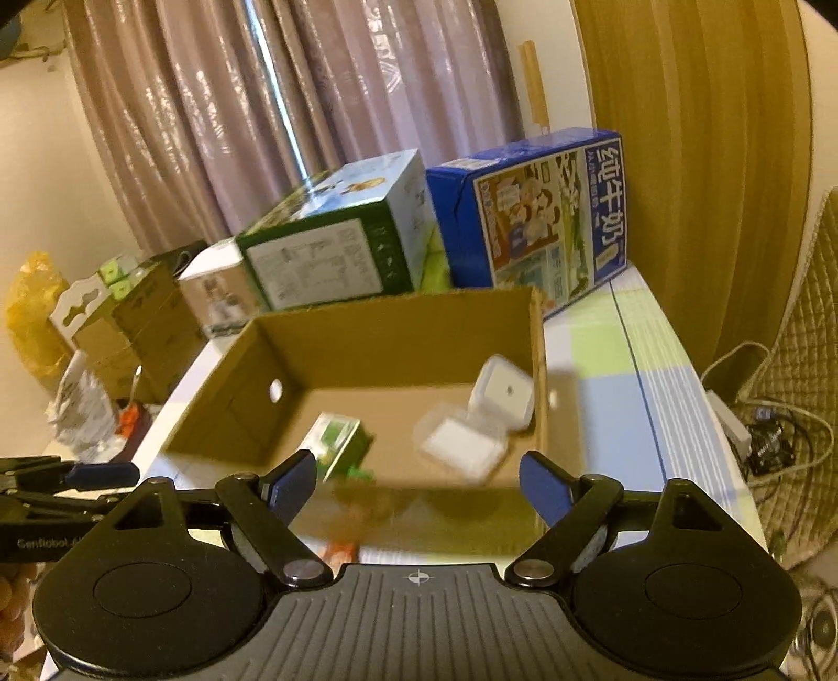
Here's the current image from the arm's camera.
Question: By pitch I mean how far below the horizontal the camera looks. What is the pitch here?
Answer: about 37°

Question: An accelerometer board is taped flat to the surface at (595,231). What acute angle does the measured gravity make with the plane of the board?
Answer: about 2°

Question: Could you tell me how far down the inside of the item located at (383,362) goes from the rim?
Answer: about 13 centimetres

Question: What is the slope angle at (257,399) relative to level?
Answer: about 90°

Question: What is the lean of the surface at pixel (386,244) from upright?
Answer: about 1°

